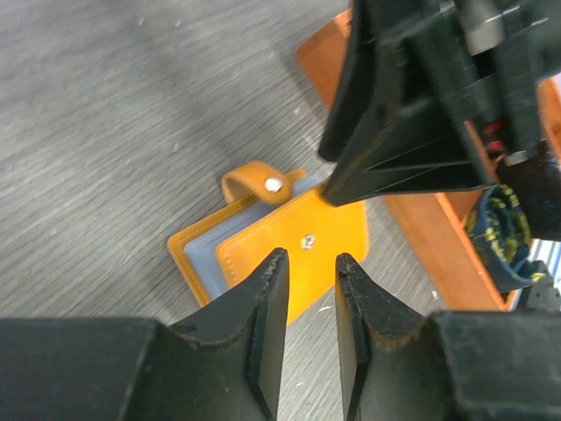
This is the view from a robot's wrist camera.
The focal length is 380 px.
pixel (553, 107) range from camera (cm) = 46.0
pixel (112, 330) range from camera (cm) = 3.5
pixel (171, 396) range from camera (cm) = 4.0
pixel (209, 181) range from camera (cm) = 22.1
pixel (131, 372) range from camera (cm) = 3.2
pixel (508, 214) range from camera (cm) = 31.2
